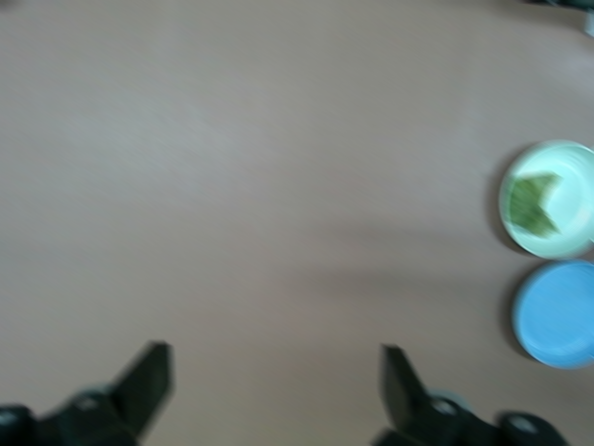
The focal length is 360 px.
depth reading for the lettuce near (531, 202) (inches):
24
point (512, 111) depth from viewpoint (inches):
24
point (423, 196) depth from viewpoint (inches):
25
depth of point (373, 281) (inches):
25
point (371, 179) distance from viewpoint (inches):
24
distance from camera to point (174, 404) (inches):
25
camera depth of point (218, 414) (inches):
26
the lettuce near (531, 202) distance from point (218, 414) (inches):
26
